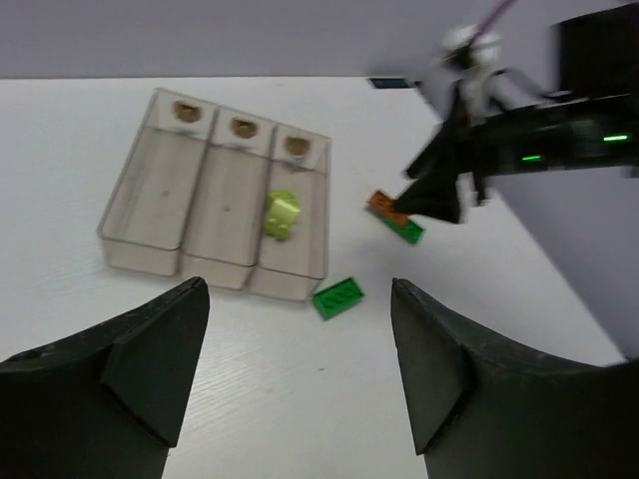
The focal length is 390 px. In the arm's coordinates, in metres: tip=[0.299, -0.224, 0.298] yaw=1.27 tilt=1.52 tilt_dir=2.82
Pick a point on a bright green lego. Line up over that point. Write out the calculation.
Bright green lego: pixel (337, 298)
Going straight down, the gripper lands at: (202, 429)
Offset right in the picture ~ 0.137 m
Offset up in the picture ~ 0.156 m
Picture right, in the arm's axes = (cos(yaw), sin(yaw)) = (cos(1.27), sin(1.27)) = (0.296, 0.955)
Picture up, in the arm's axes = (-sin(yaw), cos(yaw)) = (-0.955, 0.296)
Move = offset right * picture right + offset up * picture up = 0.137 * (0.296, 0.955) + 0.156 * (-0.955, 0.296) = (-0.108, 0.177) m
Goal = tip + move = (0.299, -0.224) + (-0.108, 0.177) = (0.191, -0.047) m
Length of the move = sqrt((-0.108)**2 + 0.177**2) = 0.207 m
Lined up before the move (within 0.02 m)? 0.207 >= 0.02, so no
